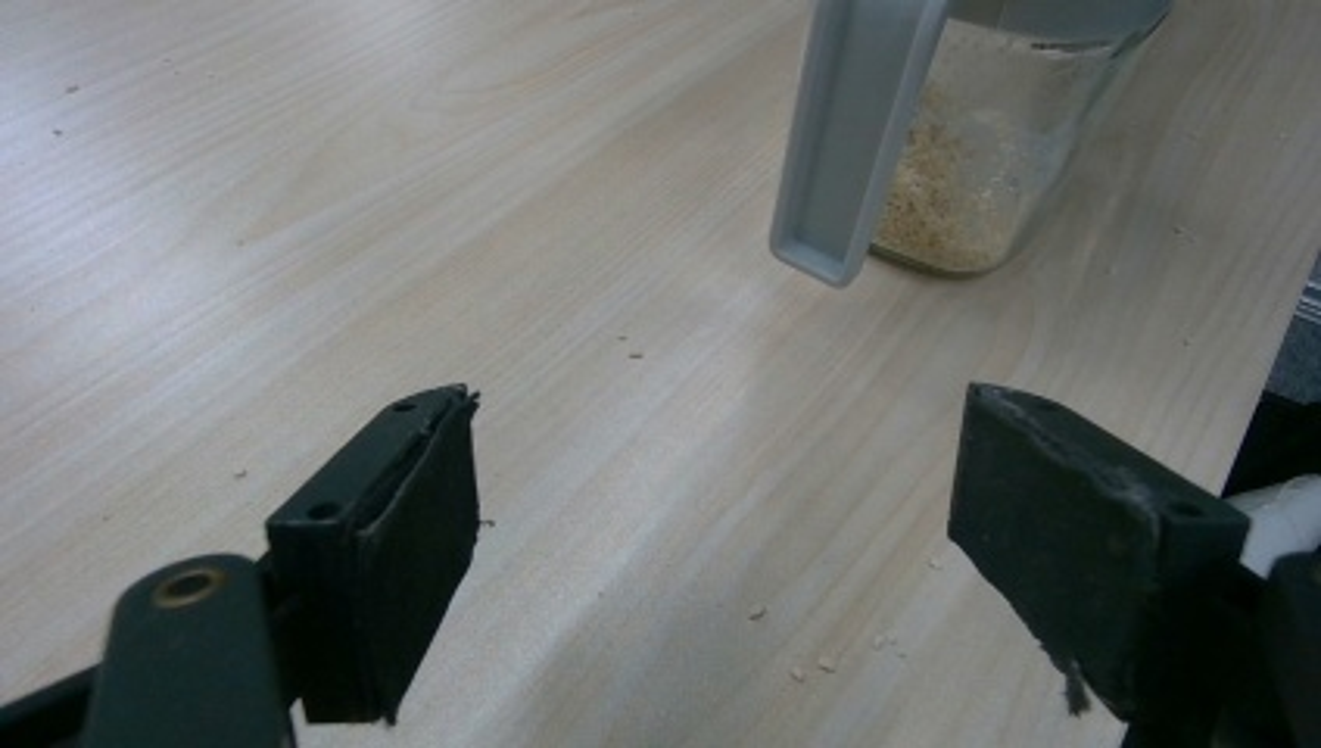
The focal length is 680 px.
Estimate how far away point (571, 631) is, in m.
0.134
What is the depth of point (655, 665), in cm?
13.1
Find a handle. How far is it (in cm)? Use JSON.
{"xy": [873, 38], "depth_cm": 12.2}
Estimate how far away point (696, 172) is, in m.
0.217
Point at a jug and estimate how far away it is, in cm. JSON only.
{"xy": [973, 104], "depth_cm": 14.6}
